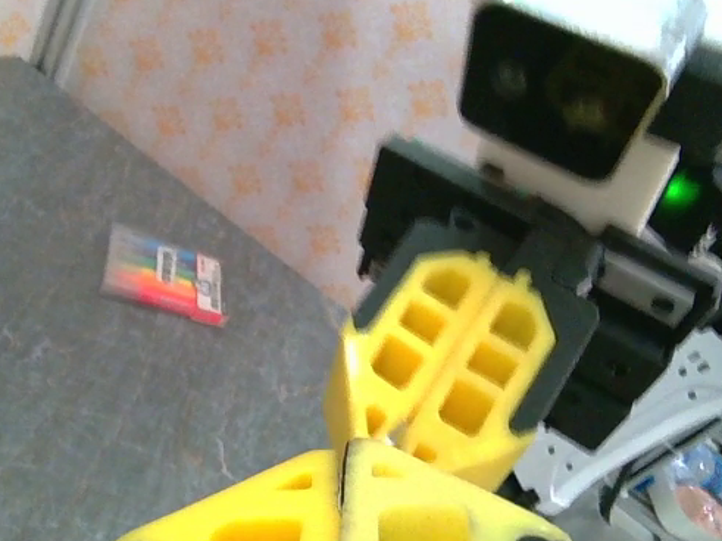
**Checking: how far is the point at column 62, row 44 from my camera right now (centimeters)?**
approx. 80.4 centimeters

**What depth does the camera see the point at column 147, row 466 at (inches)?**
approx. 18.6 inches

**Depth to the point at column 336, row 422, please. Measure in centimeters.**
approx. 13.9 centimeters

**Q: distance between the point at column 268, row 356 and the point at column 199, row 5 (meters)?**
approx. 0.473 meters

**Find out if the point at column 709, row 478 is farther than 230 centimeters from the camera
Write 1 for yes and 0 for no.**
0

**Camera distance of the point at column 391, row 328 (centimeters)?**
approx. 13.9 centimeters

